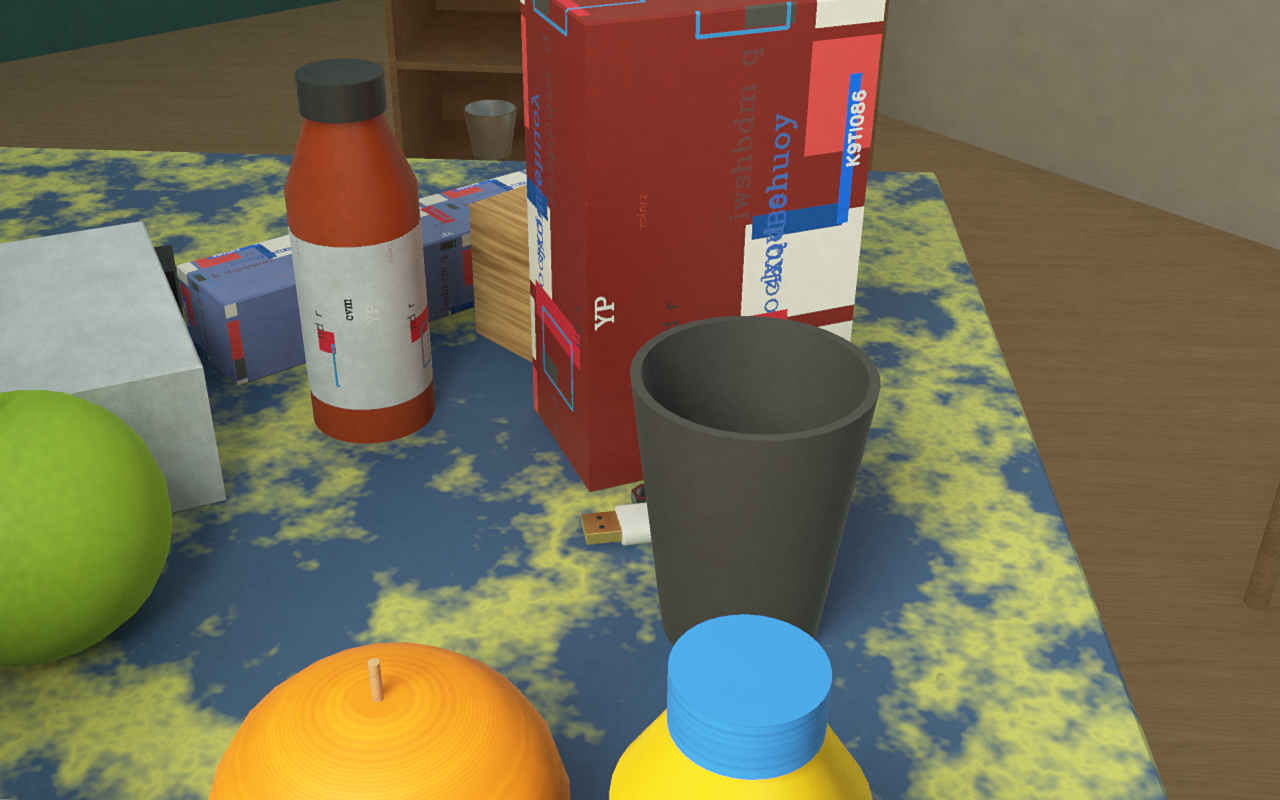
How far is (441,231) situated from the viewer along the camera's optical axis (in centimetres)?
59.0

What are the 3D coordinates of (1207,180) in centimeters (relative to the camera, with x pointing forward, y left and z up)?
(259.8, -108.0, 41.8)

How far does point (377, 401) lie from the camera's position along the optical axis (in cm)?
50.5

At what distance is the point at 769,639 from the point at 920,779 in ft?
0.458

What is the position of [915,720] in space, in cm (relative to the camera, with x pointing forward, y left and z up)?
(39.2, -7.9, -9.2)

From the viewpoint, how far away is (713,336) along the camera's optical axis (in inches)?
16.18

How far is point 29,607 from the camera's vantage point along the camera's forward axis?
1.216 ft

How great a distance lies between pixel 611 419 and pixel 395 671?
0.620 feet

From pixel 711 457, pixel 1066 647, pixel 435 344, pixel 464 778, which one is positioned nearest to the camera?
pixel 464 778

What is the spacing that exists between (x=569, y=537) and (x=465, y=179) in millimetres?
330

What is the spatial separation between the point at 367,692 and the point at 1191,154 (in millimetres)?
2621

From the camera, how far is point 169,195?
28.22 inches

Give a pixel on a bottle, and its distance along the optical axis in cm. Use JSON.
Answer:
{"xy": [358, 258], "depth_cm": 47.5}

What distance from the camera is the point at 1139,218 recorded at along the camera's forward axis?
2.653m

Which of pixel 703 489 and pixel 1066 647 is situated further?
pixel 1066 647

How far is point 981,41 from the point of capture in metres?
2.885

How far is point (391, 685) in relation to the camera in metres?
0.294

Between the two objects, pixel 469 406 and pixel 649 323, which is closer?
pixel 649 323
